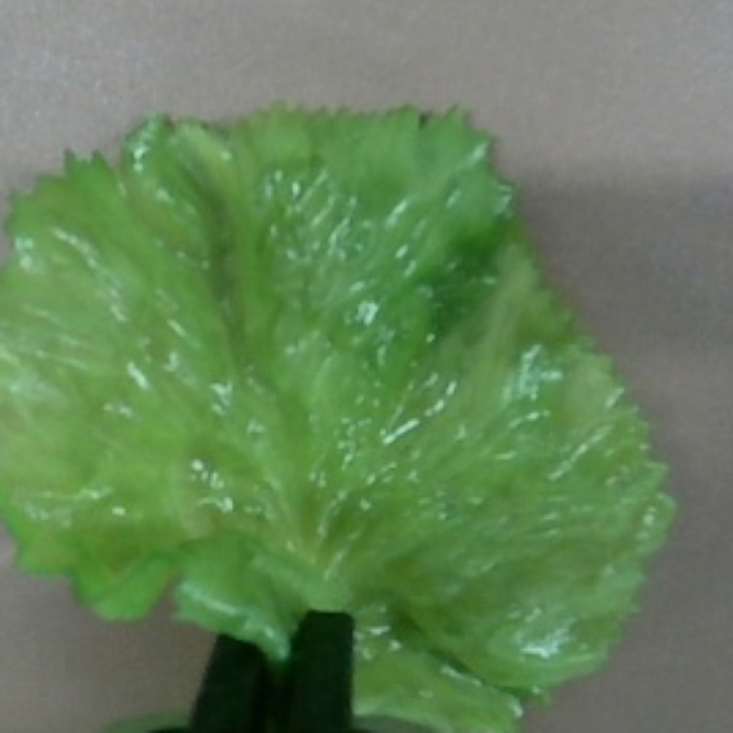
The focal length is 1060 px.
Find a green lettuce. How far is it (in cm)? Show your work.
Position in the image: (272, 376)
Endpoints: (9, 262), (667, 509)
Span in pixels = sqrt((667 - 9)^2 + (509 - 262)^2) = 703 px
Physical span ≈ 11.2 cm
Depth = focal length * physical span / span in pixels = 1060 * 11.2 / 703 = 16.9 cm
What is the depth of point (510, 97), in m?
0.181
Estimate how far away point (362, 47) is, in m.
0.178
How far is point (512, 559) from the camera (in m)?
0.166
